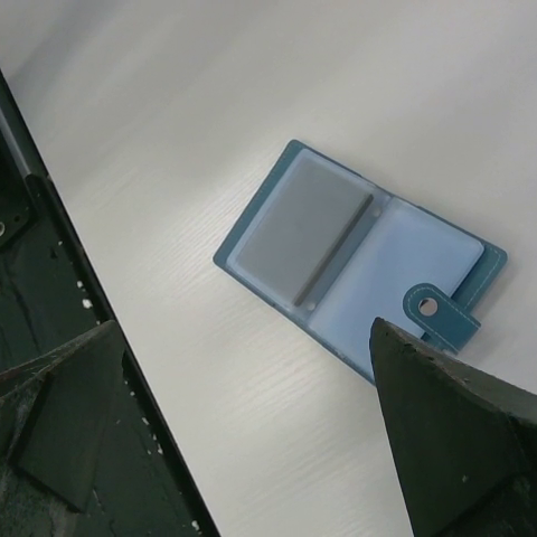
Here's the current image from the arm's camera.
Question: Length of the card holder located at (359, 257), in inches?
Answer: ~6.5 inches.

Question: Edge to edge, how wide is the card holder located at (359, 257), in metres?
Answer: ~0.101 metres.

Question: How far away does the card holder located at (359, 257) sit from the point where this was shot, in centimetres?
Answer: ~27.1 centimetres.

